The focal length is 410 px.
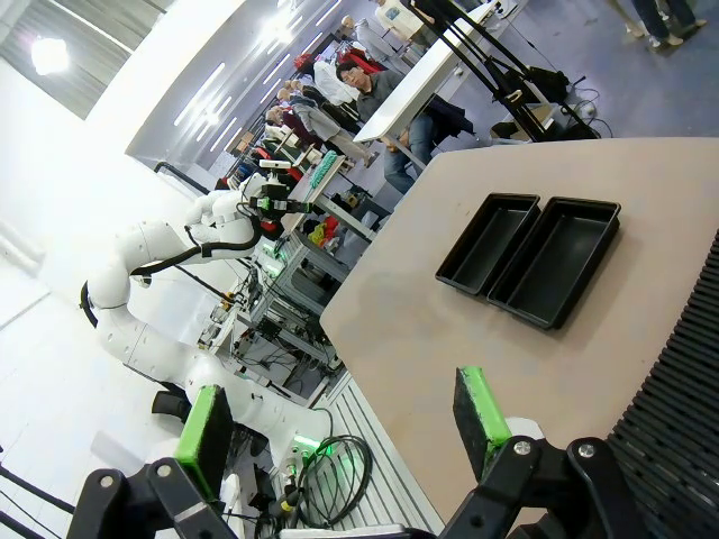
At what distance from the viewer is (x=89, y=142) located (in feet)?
11.174

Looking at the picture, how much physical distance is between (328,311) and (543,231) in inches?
26.71

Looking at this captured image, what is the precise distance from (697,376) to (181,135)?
5963 mm

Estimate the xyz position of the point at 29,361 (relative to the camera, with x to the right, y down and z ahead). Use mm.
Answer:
(-2879, 714, 2622)

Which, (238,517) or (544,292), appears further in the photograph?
(238,517)

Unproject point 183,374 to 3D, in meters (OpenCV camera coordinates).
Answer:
(-0.423, 0.227, 0.881)

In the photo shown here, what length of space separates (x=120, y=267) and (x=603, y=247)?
938mm

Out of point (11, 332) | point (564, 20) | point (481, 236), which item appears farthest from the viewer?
point (564, 20)

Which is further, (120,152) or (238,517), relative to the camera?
(120,152)

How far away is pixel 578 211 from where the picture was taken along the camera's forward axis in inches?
20.40

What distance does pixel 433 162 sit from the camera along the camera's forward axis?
3.693ft

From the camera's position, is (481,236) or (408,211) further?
(408,211)

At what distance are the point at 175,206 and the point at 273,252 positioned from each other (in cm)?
167.9

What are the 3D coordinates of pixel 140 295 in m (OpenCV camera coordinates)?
(-1.636, 0.128, 2.697)

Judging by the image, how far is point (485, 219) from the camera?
709 mm

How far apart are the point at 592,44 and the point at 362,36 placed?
3329 mm

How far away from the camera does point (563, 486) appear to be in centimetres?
8.7

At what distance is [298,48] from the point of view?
19.784 feet

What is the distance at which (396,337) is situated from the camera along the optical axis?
0.765 metres

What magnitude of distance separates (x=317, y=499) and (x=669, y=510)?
831 mm

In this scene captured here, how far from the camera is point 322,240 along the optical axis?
4.310 meters

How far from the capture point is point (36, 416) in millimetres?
2256

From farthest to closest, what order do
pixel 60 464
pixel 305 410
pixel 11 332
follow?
pixel 11 332 → pixel 60 464 → pixel 305 410
